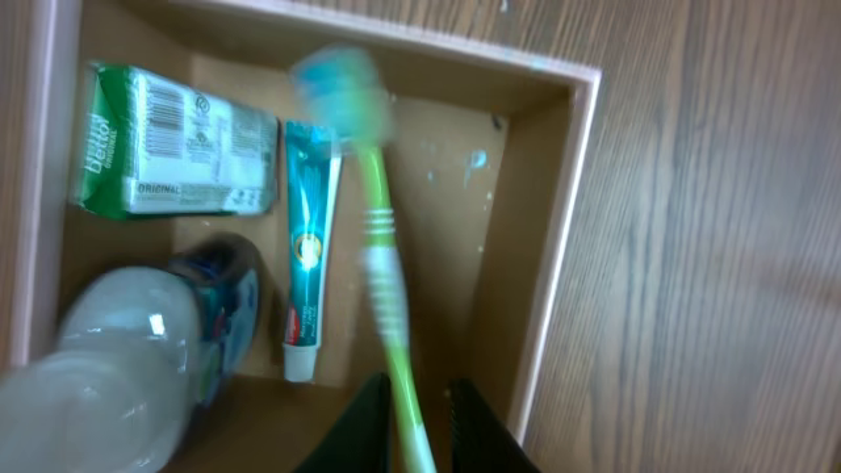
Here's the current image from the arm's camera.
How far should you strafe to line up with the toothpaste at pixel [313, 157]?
left 6.1 cm
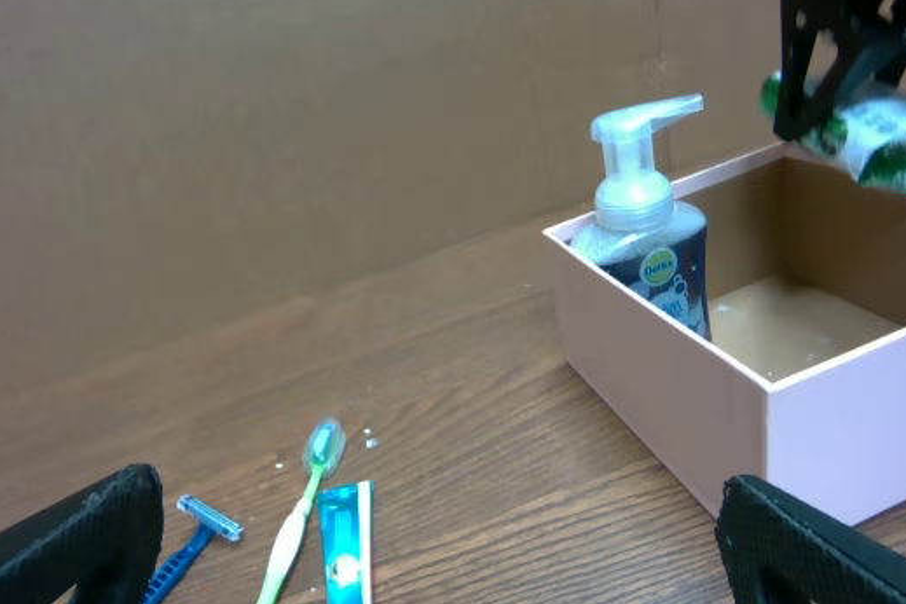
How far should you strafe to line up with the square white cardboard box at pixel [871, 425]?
right 16.6 cm
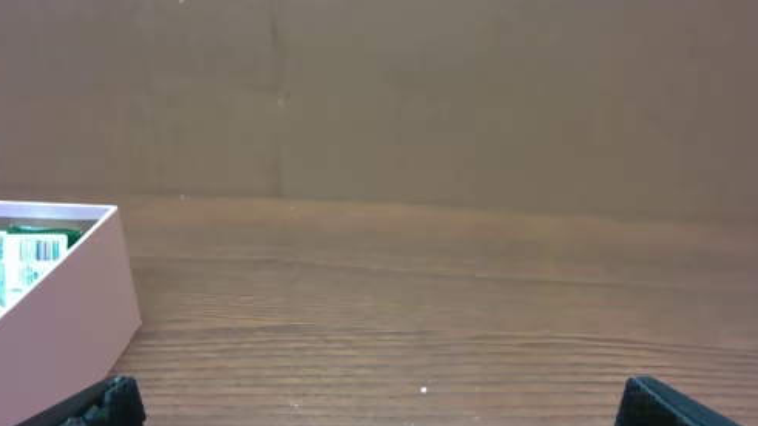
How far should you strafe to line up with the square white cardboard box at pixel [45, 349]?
left 18.2 cm
